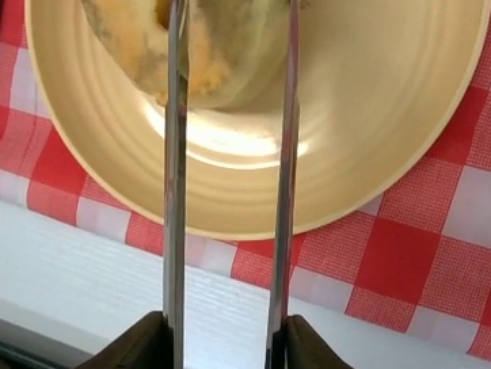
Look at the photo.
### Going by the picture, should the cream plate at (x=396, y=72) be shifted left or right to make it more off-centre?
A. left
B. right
B

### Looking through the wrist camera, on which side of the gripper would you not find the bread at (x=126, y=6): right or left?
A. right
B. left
A

